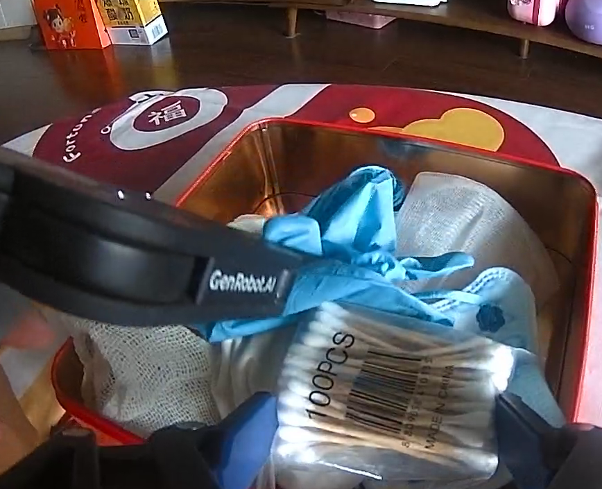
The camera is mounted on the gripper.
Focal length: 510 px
Is the camera more than 100 millimetres away from the point at (416,218)? Reply YES or NO.
Answer:
YES
How far does the camera sit from the point @ (503,309)? Use mm. Tell me briefly.
Answer:
Maybe 182 millimetres.
Checking: how far is the red rectangular metal tin @ (582,295) from my camera right now? Use mm. Answer in a sentence.
Answer:
The camera is 177 millimetres from the red rectangular metal tin @ (582,295).
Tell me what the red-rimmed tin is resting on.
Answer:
A red and white patterned cloth
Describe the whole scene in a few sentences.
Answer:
A red-rimmed metal tin with a shiny gold-coloured inside sits on a red and white patterned cloth, holding crumpled blue material, whitish fabric items and other soft things. A clear pack of cotton swabs is at the front between the dark and blue gripper jaws, and a black arm marked GenRobot.AI reaches in from the left. Behind, colourful boxes stand on a dark wooden floor near a low wooden piece of furniture.
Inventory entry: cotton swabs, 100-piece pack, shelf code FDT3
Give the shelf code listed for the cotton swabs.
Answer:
The shelf code listed for the cotton swabs is FDT3.
depth from camera for the point at (393,46)
Use mm. Tell me briefly.
Answer:
About 1588 millimetres.
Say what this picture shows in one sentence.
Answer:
A gripper is at a clear pack of cotton swabs by an open red-rimmed tin filled with blue and whitish soft items.
